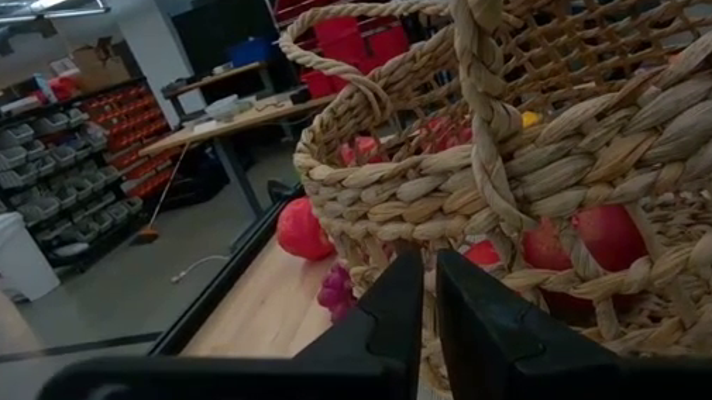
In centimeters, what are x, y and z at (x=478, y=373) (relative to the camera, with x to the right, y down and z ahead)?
(2.0, 2.9, 7.4)

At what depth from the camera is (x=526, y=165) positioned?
0.12 m

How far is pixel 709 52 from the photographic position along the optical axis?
101 millimetres

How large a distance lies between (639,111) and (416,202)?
0.07m

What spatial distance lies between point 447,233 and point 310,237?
1.246 ft

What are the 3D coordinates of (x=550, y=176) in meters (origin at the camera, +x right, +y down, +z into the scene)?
(0.051, -0.006, 0.114)

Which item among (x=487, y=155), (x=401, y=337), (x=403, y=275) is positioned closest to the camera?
(x=401, y=337)

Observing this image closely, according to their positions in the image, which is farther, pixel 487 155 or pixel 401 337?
pixel 487 155

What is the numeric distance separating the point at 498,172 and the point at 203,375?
97 mm

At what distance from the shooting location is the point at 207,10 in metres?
4.73

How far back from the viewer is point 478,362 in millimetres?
74

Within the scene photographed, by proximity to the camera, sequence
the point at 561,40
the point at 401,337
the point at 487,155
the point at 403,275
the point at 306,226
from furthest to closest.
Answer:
1. the point at 306,226
2. the point at 561,40
3. the point at 487,155
4. the point at 403,275
5. the point at 401,337

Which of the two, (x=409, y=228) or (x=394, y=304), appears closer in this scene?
(x=394, y=304)

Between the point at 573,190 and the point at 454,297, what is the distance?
51 mm

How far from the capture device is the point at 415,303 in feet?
0.24

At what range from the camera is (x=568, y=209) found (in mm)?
114

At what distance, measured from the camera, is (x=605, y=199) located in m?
0.11

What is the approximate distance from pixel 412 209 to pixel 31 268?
154.96 inches

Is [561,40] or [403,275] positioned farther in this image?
[561,40]

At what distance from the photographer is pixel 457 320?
85mm

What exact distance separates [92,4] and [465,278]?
19.075 feet

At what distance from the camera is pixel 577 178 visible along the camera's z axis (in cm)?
11.3

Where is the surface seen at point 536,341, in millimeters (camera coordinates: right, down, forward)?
(25, 20, 62)
